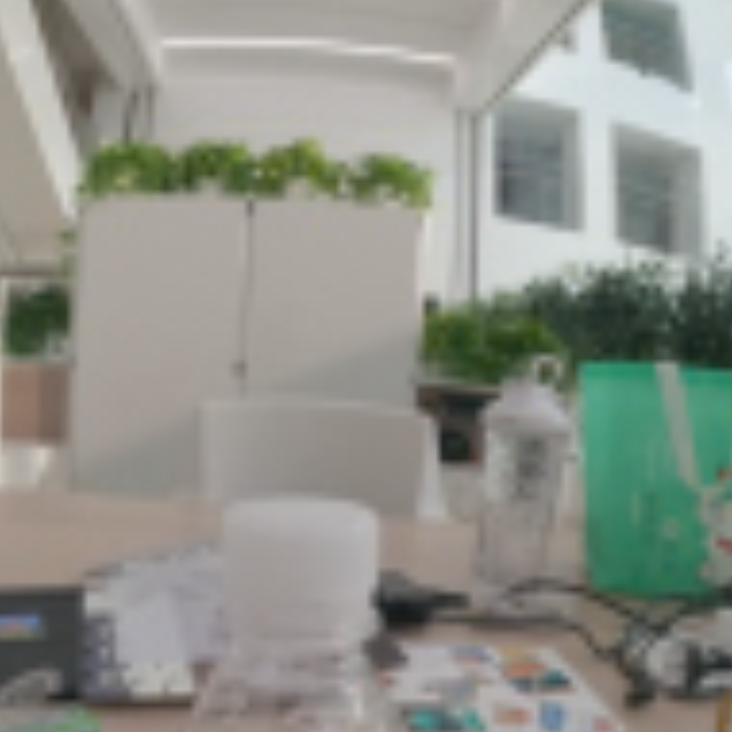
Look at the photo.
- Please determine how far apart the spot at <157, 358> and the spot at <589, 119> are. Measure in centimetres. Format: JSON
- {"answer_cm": 640}
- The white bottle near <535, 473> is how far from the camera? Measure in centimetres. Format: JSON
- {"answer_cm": 62}
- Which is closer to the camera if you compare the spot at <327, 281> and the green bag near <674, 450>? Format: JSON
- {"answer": "green bag near <674, 450>"}
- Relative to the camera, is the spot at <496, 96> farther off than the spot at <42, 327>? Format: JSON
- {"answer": true}
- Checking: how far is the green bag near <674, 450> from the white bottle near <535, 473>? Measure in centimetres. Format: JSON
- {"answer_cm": 17}
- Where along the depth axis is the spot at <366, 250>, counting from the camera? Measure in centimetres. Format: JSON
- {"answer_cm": 292}
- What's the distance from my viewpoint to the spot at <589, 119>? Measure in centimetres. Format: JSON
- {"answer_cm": 726}
